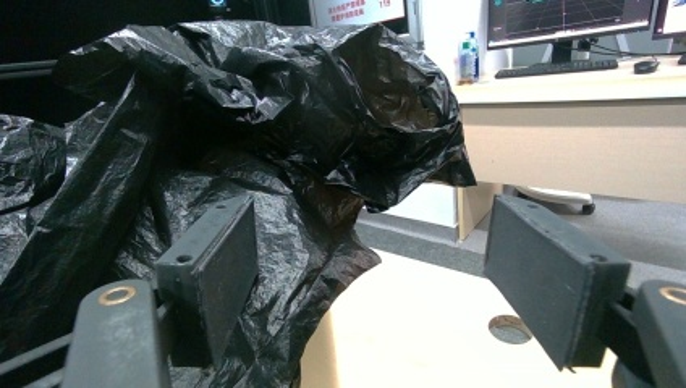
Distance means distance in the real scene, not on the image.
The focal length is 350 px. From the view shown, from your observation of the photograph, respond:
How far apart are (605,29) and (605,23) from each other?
0.02m

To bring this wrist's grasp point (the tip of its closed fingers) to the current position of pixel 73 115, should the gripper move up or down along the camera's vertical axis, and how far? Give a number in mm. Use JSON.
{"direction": "up", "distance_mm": 264}

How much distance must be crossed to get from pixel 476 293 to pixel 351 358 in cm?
20.1

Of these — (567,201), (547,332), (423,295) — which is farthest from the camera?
(567,201)

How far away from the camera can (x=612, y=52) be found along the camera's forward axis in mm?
1542

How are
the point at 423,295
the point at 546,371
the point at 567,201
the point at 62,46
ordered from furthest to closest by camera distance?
1. the point at 567,201
2. the point at 62,46
3. the point at 423,295
4. the point at 546,371

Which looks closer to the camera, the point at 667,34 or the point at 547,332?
the point at 547,332

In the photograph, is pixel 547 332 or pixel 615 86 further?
pixel 615 86

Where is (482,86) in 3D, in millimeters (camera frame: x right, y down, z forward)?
(583, -445, 1452)

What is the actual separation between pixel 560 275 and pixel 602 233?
1.91 m

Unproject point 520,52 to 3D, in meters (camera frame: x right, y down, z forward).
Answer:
(0.978, -0.777, 1.920)

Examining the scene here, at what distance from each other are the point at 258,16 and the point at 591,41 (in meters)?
1.52

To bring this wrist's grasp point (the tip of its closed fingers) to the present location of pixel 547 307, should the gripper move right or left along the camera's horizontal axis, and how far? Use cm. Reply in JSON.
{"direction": "right", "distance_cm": 3.5}

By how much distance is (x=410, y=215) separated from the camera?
1.88 m

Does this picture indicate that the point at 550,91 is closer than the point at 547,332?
No

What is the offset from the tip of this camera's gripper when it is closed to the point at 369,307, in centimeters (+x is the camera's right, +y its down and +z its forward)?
(3.0, 15.7, 38.8)

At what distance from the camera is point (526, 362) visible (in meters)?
0.38

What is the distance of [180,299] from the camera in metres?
0.07

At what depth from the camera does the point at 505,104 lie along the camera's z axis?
137.1cm

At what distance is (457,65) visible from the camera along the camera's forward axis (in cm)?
148.2

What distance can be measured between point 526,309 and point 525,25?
1.86 meters

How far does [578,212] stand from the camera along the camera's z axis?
1786mm

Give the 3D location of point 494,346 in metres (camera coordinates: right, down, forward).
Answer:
(0.177, 0.179, 0.408)

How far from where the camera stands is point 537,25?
1544 millimetres

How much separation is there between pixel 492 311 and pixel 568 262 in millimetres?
442

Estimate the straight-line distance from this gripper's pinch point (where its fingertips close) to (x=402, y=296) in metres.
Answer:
0.44

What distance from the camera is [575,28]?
4.807 ft
